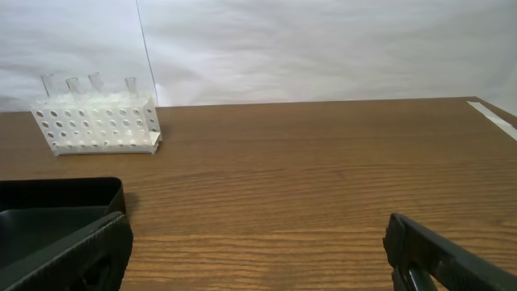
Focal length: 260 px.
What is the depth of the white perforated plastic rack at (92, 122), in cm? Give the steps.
Real span ≈ 19.0 cm
Edge pixels: (33, 115), (155, 113)
Span in the image = √((155 − 33)² + (115 − 113)²) = 122 px
Depth = focal length × real span ÷ span in the image = 260 × 19.0 ÷ 122 = 40.5 cm
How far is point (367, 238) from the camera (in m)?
0.298
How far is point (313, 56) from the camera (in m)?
0.577
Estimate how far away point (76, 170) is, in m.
0.417
